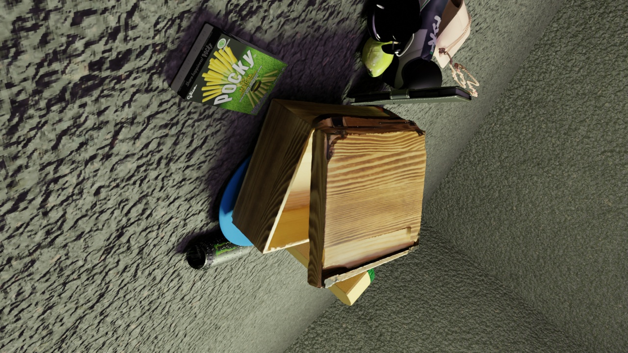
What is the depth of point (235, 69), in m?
0.52
